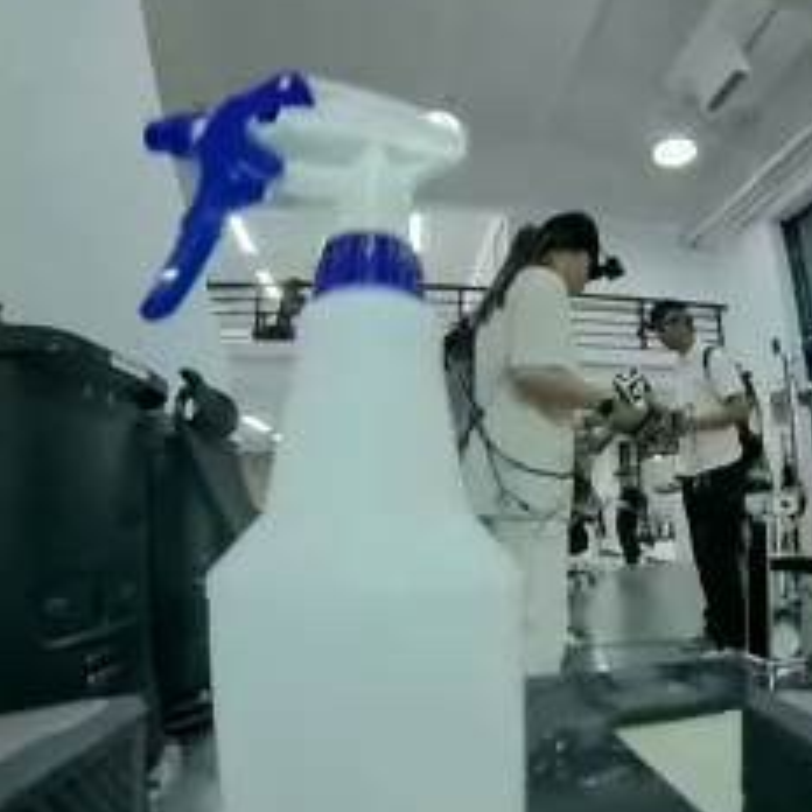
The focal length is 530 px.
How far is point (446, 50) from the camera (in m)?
4.191
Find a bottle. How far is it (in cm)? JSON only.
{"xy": [365, 687], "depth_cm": 10.2}
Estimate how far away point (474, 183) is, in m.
5.886
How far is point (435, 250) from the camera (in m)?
5.973
